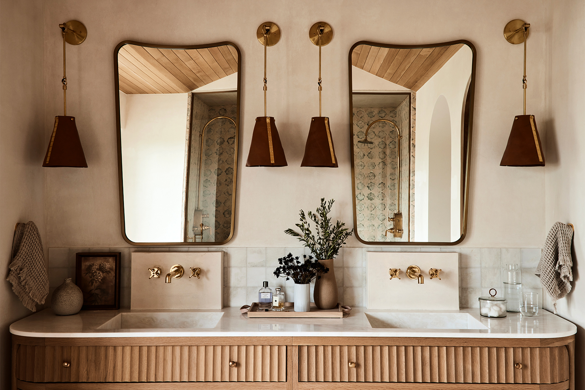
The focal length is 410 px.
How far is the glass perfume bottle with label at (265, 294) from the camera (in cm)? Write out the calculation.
Endpoints: (265, 281), (265, 308)
Actual size ≈ 12.7 cm
Size in the image = 308 - 281 = 27 px
Distance = focal length · actual size / size in the image = 410 · 12.7 / 27 = 192.9 cm
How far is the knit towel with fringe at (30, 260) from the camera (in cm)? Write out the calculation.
Endpoints: (18, 225), (33, 311)
Actual size ≈ 37.9 cm
Size in the image = √((33 - 18)² + (311 - 225)²) = 87 px
Distance = focal length · actual size / size in the image = 410 · 37.9 / 87 = 178.6 cm
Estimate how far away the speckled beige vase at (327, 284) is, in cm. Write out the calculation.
Endpoints: (325, 259), (325, 309)
Actual size ≈ 22.7 cm
Size in the image = 309 - 259 = 50 px
Distance = focal length · actual size / size in the image = 410 · 22.7 / 50 = 186.1 cm
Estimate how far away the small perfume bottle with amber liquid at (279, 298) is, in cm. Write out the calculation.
Endpoints: (279, 287), (278, 310)
Actual size ≈ 10.7 cm
Size in the image = √((279 - 278)² + (310 - 287)²) = 23 px
Distance = focal length · actual size / size in the image = 410 · 10.7 / 23 = 190.7 cm
